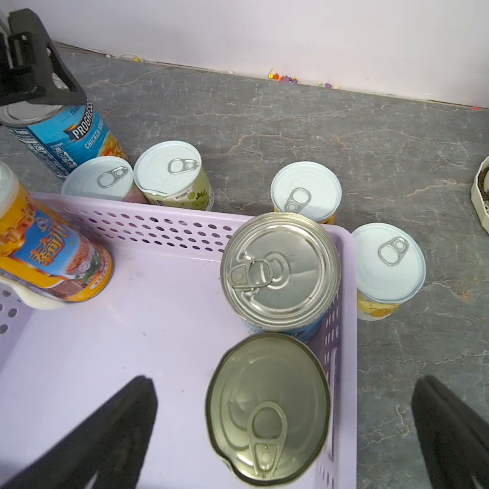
How far to the side of the end effector does the basket at (149, 221) lie (inches)? 5.1 in left.
How far the fingers are from the orange-labelled can at (7, 240) (inches)? 9.0 in.
Forward distance along the tool axis, fingertips to the basket at (149, 221) (inches)? 7.1 in.
